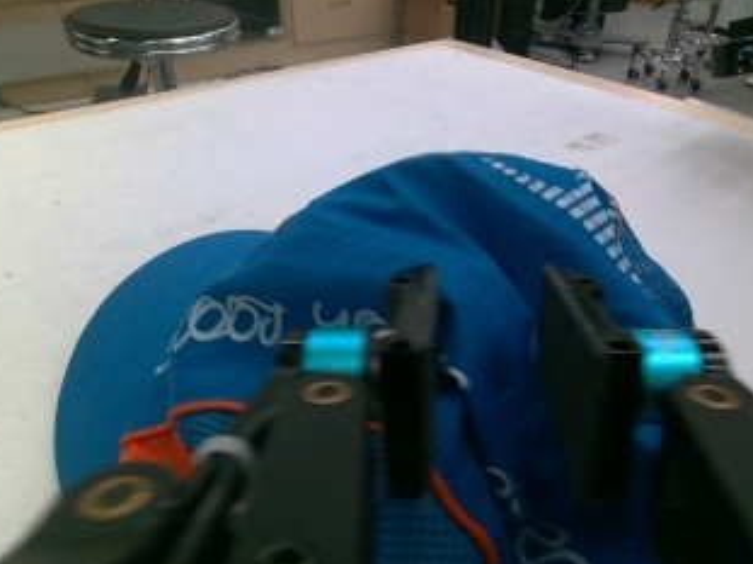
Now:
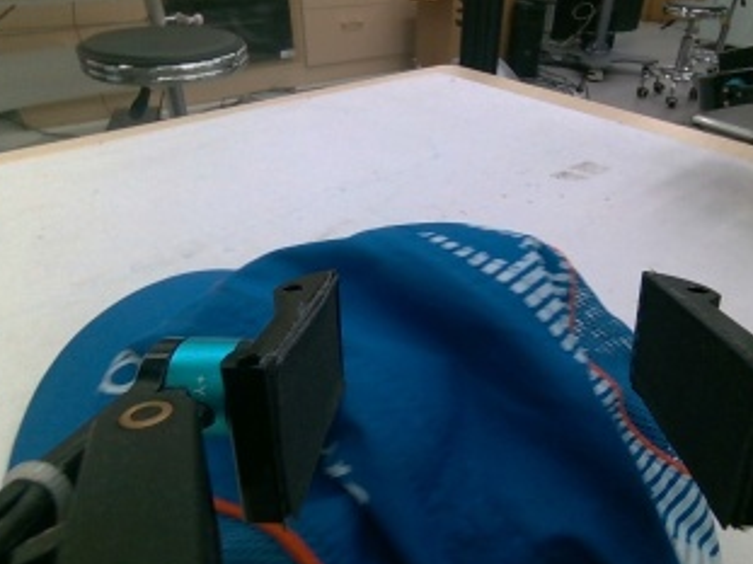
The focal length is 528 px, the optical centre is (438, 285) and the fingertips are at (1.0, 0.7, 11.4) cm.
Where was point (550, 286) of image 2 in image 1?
[603, 215]
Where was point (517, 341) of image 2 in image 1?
[580, 263]
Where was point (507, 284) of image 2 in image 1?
[567, 210]
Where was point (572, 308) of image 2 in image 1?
[620, 239]
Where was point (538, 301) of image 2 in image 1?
[595, 226]
